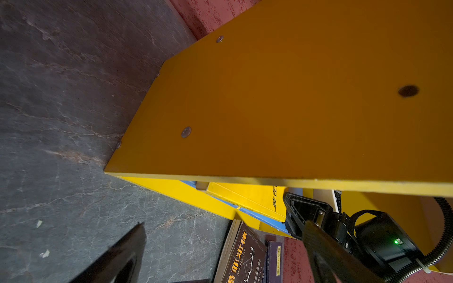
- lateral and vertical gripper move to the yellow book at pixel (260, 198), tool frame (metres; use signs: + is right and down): +0.051, +0.077
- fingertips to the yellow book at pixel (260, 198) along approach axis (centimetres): 10.0
